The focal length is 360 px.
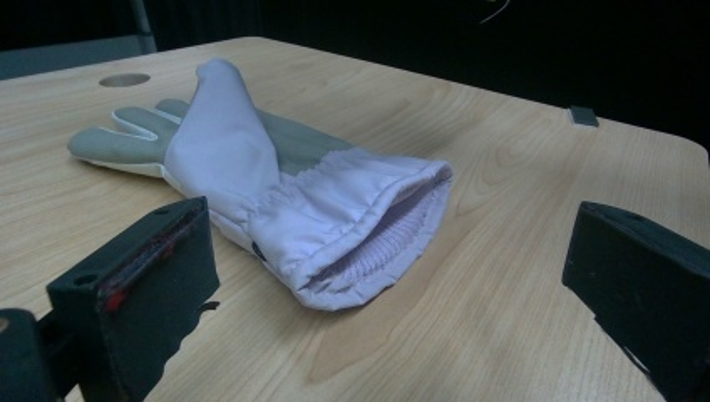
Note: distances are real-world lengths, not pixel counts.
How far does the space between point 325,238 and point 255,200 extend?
0.045 meters

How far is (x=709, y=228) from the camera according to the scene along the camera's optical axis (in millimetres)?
210

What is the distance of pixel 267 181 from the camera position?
0.183 m

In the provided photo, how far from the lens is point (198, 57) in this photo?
19.13 inches

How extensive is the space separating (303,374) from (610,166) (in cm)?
26.7

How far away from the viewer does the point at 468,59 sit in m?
0.501

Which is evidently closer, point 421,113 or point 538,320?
point 538,320

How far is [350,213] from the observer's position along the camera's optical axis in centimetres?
15.5

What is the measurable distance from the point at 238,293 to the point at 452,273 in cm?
10.1

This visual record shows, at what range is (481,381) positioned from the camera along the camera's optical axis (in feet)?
0.432

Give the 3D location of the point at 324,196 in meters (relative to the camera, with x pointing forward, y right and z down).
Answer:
(0.164, -0.013, -0.002)

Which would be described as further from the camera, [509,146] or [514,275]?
[509,146]

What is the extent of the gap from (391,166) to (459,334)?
8.2cm

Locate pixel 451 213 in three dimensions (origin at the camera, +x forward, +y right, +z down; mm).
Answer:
(216, 58, 8)

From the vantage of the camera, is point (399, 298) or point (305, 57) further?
point (305, 57)

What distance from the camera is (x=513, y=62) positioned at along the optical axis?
463 millimetres

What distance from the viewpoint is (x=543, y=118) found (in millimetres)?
343

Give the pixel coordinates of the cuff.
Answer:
(369, 243)
